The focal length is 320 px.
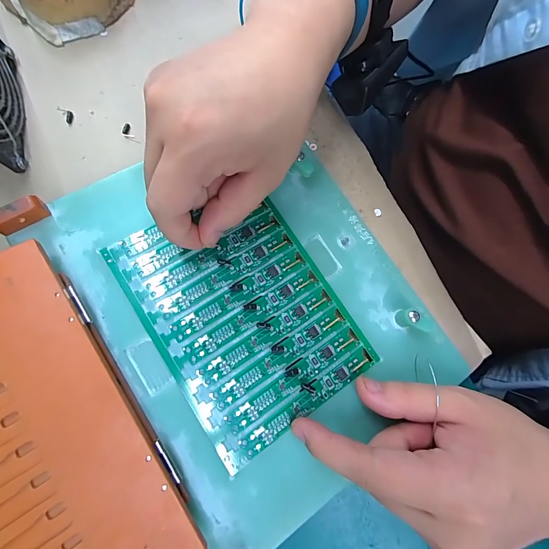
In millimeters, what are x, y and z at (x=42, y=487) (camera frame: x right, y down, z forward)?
(-113, 104, 154)

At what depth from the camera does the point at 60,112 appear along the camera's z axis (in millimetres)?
267

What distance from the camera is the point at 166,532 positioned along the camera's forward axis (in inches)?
6.09

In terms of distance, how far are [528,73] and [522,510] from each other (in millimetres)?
251

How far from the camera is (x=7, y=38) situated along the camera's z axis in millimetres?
281

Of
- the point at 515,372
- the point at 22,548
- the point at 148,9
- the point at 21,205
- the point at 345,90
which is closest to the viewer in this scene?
the point at 22,548

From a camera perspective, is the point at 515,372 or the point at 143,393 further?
the point at 515,372

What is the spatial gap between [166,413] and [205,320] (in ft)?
0.196

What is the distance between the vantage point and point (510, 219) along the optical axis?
0.809 ft

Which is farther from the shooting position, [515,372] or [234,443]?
[515,372]

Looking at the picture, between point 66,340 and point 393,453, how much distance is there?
0.621ft

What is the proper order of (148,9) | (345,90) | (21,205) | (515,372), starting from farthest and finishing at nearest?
(515,372), (148,9), (345,90), (21,205)

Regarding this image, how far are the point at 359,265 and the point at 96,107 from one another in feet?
0.838

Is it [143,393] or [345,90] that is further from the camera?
[345,90]

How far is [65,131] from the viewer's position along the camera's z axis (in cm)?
26.6

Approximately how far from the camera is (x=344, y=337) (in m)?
0.220

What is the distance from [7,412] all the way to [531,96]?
357 millimetres

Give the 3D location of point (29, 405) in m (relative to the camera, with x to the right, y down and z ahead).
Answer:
(-0.127, 0.068, 0.164)

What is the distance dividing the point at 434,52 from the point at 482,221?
244 millimetres

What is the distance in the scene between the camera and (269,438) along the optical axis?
0.195 metres

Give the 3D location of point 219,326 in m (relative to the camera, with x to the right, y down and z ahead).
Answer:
(-0.036, 0.034, 0.208)

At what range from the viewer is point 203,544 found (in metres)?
0.159

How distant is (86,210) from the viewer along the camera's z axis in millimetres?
214
